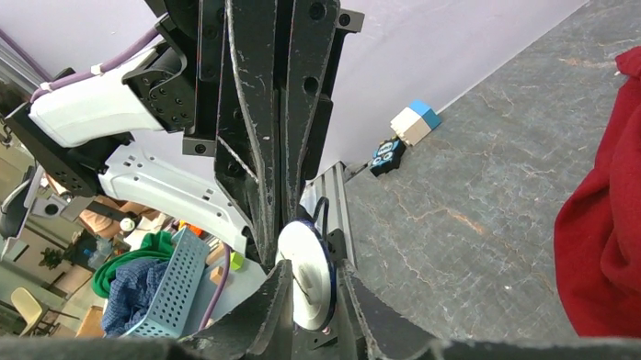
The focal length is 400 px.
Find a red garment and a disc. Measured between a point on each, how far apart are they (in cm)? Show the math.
Red garment: pixel (634, 220), depth ≈ 25.2 cm
Disc: pixel (300, 245), depth ≈ 15.8 cm
Gap across the image ≈ 20.9 cm
Depth gap = 25.2 - 15.8 = 9.4 cm
Distance = sqrt(gap across the image^2 + depth gap^2) = sqrt(20.9^2 + 9.4^2) = 22.9 cm
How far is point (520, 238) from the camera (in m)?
0.398
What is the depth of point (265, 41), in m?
0.175
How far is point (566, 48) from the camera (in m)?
0.532
